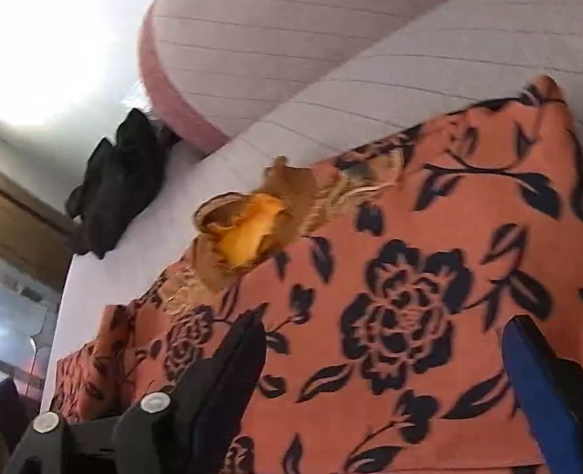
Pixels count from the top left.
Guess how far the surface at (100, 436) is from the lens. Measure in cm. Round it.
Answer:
7 centimeters, roughly.
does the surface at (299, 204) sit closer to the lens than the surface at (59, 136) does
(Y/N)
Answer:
Y
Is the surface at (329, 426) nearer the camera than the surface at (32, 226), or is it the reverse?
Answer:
It's the surface at (329, 426).
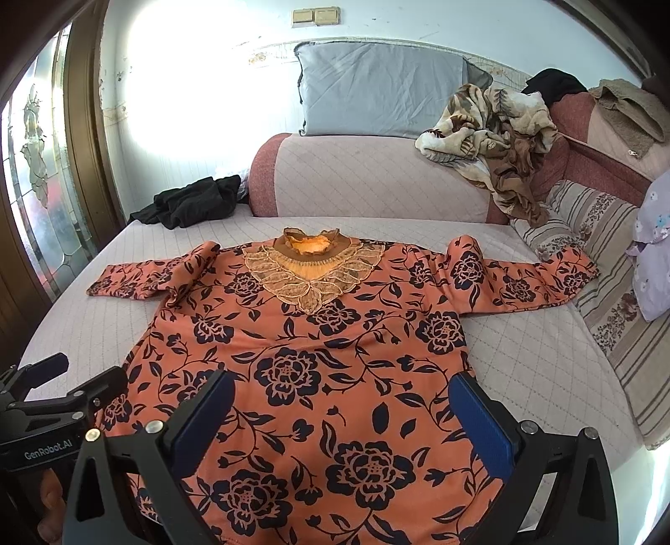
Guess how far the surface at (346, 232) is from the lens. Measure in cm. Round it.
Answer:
58 centimeters, roughly.
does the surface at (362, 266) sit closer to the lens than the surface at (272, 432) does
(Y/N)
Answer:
N
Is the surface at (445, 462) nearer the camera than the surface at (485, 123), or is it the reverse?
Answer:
It's the surface at (445, 462).
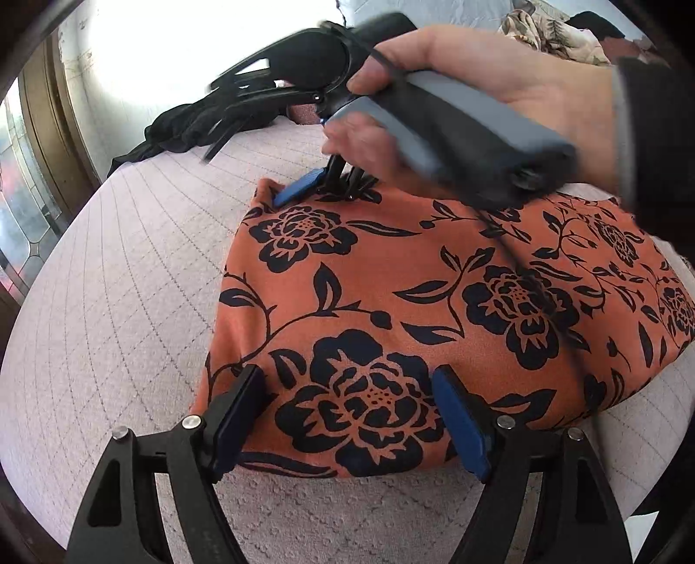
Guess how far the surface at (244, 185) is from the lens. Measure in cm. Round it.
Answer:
29 centimeters, roughly.
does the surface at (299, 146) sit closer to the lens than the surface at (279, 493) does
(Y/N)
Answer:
N
